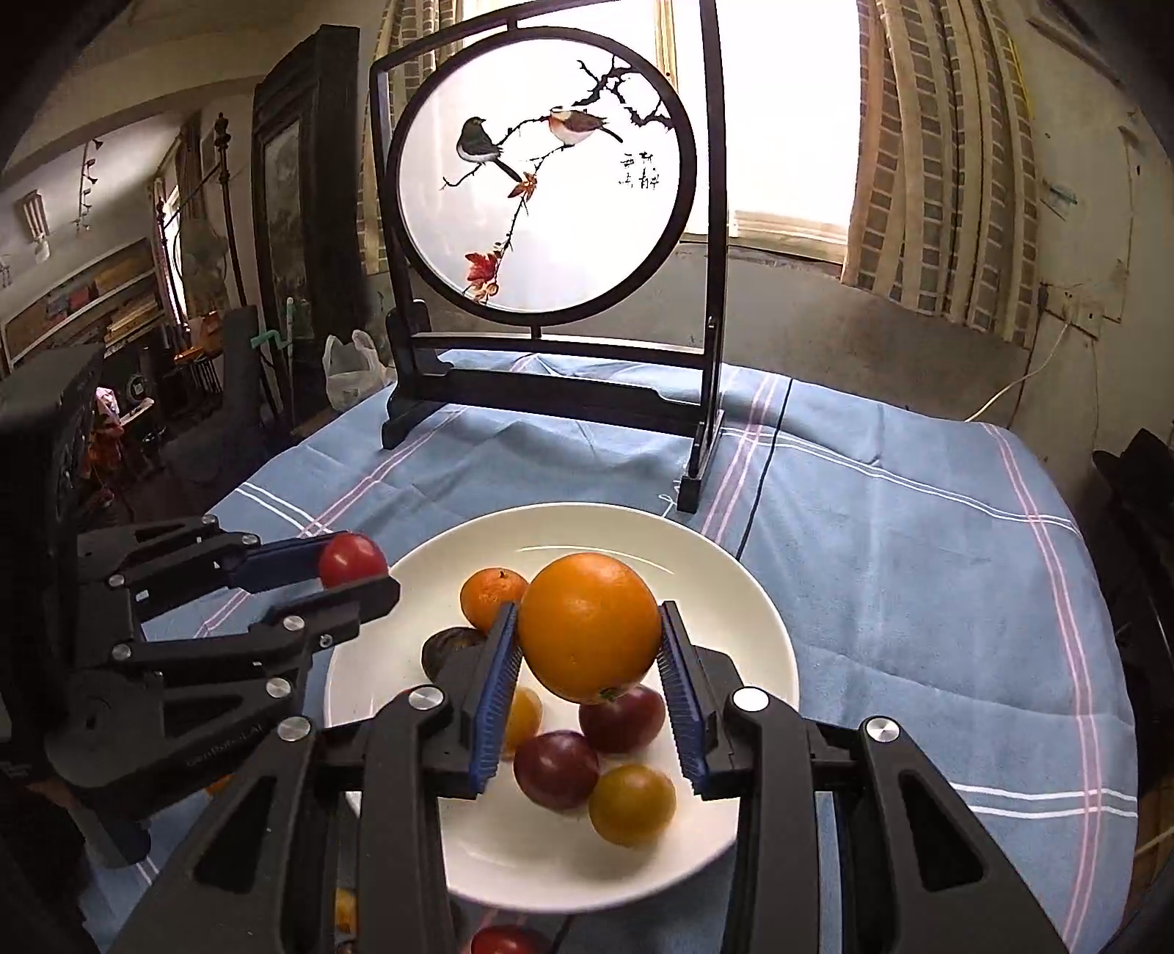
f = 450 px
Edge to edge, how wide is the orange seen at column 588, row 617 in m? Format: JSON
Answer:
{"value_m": 0.037}
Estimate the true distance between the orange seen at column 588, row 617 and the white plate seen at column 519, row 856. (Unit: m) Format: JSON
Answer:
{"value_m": 0.149}
